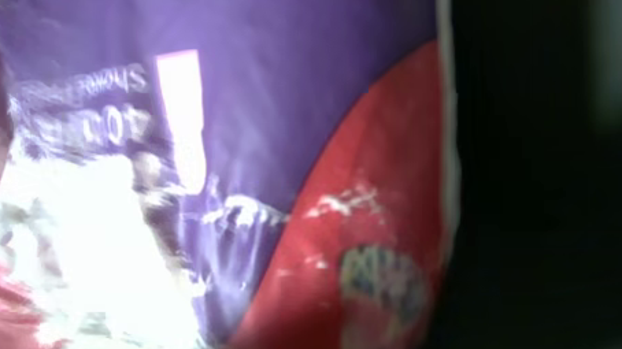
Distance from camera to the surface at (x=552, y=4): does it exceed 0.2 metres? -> nope
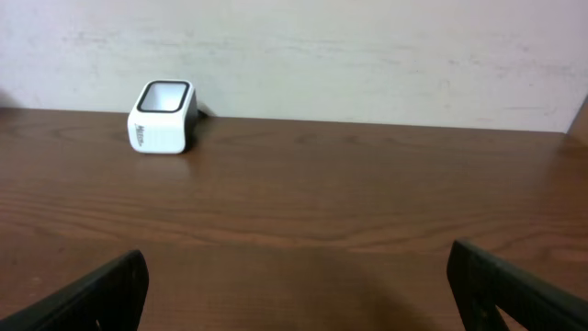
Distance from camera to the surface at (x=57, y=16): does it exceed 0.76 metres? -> nope
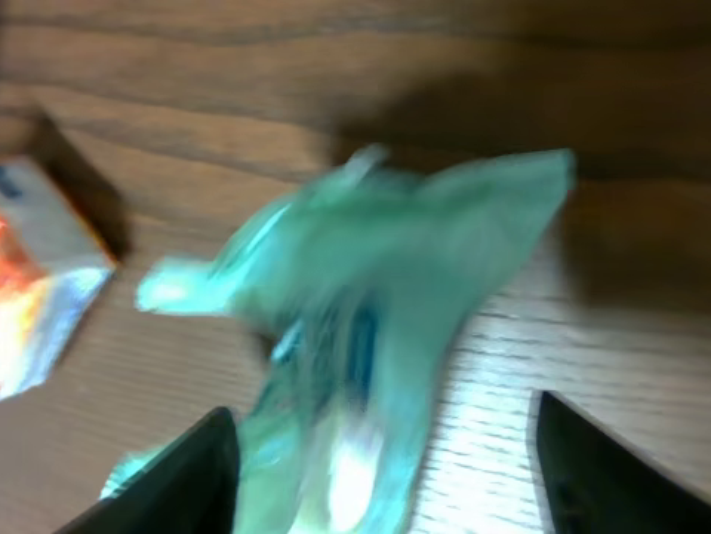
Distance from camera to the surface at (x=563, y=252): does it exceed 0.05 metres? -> yep
